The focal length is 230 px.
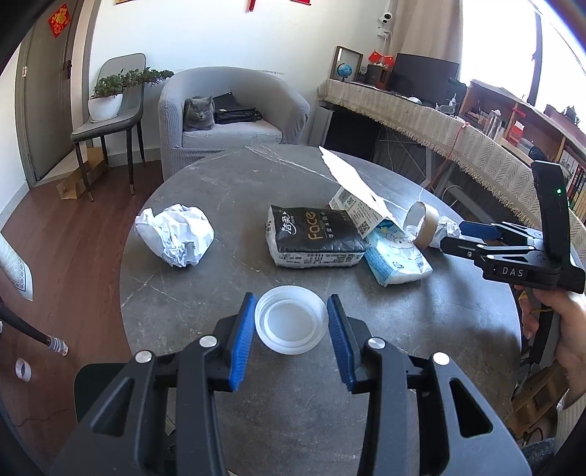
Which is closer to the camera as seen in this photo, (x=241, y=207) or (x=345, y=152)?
(x=241, y=207)

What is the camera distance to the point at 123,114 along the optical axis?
84.0cm

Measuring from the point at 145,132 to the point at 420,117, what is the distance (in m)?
1.658

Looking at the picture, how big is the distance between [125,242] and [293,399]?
99.6 centimetres

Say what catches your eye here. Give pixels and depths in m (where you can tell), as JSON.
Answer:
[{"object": "grey cat", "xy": [199, 114], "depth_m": 0.793}, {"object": "clear plastic lid", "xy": [291, 320]}, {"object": "armchair", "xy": [250, 131], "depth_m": 0.955}]

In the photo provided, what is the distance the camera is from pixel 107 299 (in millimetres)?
581

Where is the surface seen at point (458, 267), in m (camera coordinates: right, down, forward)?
(0.202, 0.030, 0.216)

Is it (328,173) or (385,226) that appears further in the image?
(328,173)

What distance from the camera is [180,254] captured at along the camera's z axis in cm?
13.3

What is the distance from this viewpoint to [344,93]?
1227mm

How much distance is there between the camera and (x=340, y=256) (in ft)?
0.560

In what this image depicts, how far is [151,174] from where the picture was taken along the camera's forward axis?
1.217m

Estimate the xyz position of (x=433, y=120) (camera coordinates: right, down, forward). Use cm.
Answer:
(62.0, -53.3, 72.7)

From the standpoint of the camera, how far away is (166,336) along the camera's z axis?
11.1 centimetres

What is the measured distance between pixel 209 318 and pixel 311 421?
0.086 m

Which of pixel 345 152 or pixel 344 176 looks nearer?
pixel 344 176

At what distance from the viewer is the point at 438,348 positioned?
135 millimetres

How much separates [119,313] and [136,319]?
2.245 feet
